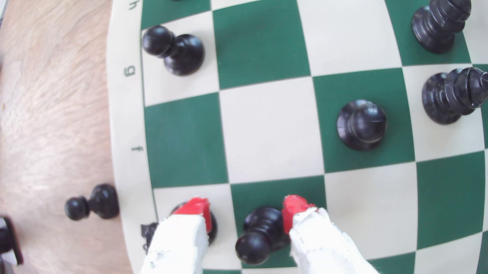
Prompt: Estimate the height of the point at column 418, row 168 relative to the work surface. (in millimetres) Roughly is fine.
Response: Roughly 0 mm.

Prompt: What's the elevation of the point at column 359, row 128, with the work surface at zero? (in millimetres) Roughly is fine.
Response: Roughly 29 mm.

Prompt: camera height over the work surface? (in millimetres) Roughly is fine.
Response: Roughly 121 mm.

